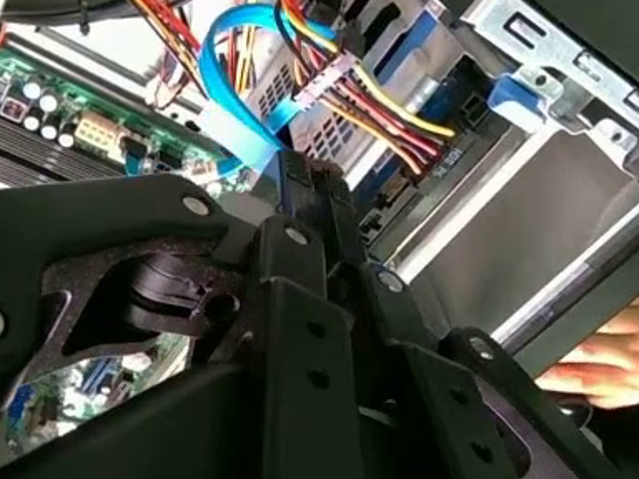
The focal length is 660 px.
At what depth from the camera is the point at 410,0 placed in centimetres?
24.5

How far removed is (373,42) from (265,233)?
15.8 cm

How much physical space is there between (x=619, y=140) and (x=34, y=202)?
0.187m

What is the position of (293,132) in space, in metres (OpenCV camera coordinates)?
(-0.011, -0.046, 0.280)

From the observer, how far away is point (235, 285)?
114mm

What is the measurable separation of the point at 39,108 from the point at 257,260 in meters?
0.257

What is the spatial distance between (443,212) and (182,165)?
0.568 feet

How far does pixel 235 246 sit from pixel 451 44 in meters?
0.126

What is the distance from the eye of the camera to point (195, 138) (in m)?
0.356

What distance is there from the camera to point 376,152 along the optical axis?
0.714 feet

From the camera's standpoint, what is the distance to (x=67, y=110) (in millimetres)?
326

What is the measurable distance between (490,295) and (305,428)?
22.8cm

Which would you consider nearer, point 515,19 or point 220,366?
point 220,366

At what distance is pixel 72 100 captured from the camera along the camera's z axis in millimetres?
324

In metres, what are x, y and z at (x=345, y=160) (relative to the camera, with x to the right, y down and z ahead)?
(0.009, -0.028, 0.233)

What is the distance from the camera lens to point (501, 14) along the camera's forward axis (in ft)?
0.565

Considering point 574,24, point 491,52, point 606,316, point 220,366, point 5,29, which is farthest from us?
point 5,29

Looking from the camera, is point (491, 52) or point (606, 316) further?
point (606, 316)

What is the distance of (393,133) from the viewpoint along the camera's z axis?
20.3cm

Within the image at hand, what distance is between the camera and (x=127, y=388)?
45.6 centimetres

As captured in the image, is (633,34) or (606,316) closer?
(633,34)

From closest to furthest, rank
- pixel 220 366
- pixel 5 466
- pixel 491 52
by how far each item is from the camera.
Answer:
pixel 5 466
pixel 220 366
pixel 491 52

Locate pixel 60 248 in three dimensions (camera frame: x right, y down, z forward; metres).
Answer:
(-0.034, 0.001, 0.085)
